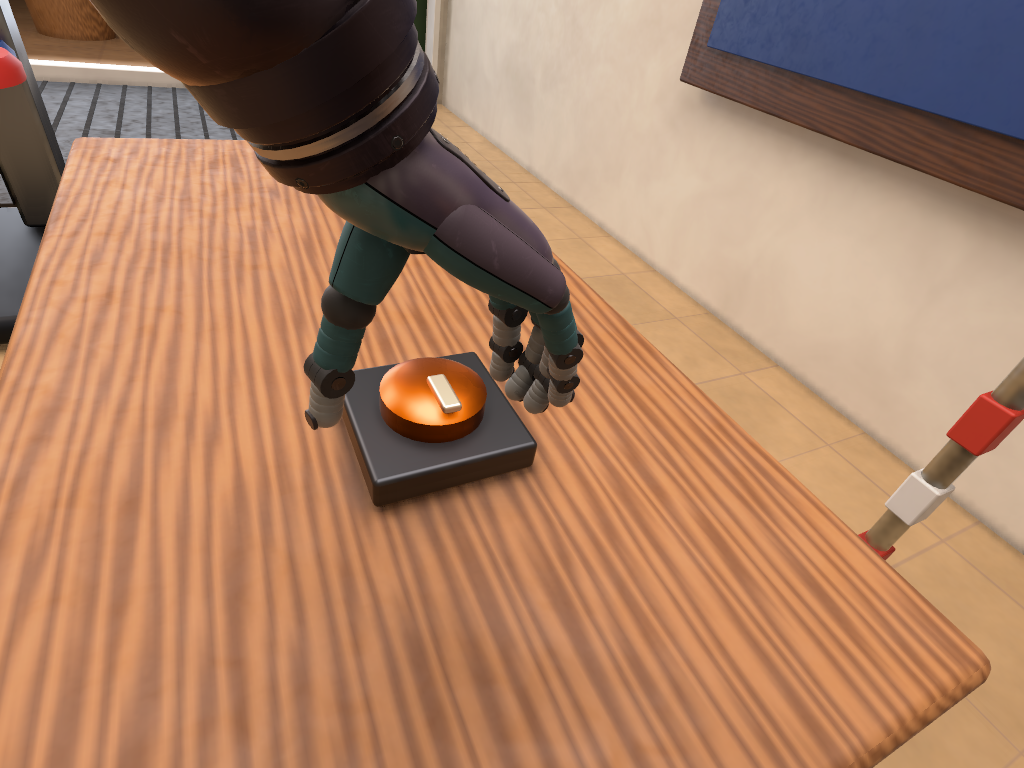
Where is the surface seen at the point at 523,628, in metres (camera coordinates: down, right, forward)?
(0.162, 0.008, 0.363)

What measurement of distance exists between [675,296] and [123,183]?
2.167 m

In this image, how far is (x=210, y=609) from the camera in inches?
13.49

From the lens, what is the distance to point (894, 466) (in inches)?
70.40

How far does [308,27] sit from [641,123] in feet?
9.330

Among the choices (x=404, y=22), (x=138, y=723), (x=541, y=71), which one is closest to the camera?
(x=404, y=22)

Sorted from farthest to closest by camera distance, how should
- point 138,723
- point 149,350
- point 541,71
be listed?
point 541,71, point 149,350, point 138,723

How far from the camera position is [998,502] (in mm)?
1595

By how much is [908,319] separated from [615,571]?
179.7 centimetres

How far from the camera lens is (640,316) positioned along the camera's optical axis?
2.322m

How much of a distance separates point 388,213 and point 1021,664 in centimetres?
181.0

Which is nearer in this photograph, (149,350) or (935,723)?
(149,350)

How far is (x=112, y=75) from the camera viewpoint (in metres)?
3.691

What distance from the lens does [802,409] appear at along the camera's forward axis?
1963 millimetres

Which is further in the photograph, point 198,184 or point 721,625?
point 198,184

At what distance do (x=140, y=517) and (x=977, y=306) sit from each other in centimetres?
199.9

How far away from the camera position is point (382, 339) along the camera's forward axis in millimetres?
593

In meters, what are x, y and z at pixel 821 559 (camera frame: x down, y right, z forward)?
(0.142, 0.251, 0.445)

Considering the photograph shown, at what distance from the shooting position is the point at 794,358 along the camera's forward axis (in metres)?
2.109

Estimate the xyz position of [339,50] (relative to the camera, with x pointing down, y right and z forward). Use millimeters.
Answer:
(-78, -40, 128)

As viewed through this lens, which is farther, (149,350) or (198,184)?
(198,184)

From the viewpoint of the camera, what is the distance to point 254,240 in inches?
28.49

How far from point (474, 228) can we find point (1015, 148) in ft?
5.828
